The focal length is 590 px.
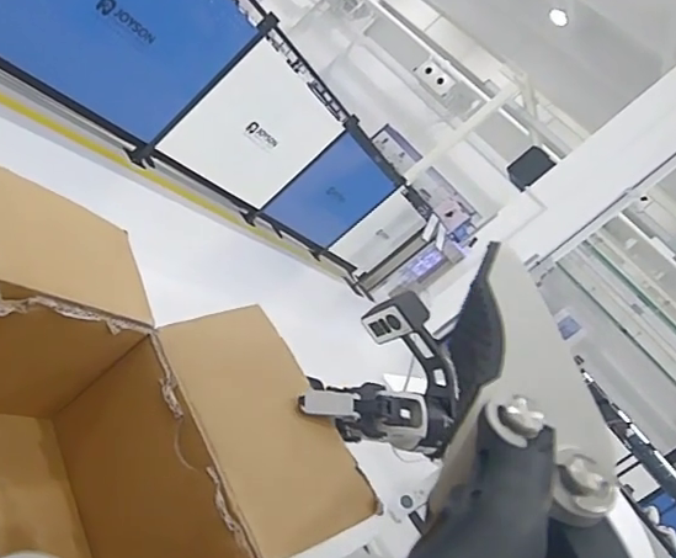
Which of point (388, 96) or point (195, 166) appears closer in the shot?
point (195, 166)

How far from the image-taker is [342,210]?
5.58 m

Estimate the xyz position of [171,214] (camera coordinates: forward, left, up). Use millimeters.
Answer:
(3363, 959, 373)

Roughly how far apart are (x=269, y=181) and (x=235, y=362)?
3978 mm

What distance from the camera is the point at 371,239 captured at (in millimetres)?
6542

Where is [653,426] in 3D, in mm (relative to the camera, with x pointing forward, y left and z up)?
(9164, -4186, -1977)

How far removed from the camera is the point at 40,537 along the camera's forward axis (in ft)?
1.58

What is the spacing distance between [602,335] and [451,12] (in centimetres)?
507.3

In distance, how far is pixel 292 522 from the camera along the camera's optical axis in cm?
49.7

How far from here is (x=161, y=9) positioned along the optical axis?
8.766ft

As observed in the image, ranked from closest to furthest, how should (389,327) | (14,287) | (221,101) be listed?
(14,287) < (389,327) < (221,101)

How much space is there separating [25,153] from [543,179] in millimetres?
6161

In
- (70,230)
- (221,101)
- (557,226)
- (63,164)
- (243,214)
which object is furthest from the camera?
(557,226)

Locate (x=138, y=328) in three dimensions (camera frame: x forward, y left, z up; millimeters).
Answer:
(534, 183, -48)

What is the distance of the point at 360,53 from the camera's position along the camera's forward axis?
8304 millimetres

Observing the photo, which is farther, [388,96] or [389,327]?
[388,96]

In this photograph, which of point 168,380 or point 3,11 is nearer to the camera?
point 168,380

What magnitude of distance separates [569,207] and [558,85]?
2236 millimetres

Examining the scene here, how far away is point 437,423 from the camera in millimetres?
596

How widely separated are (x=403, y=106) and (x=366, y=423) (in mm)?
8119

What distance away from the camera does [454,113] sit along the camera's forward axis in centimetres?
821.7

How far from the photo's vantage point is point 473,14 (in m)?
8.64

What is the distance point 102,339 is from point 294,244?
509.8cm
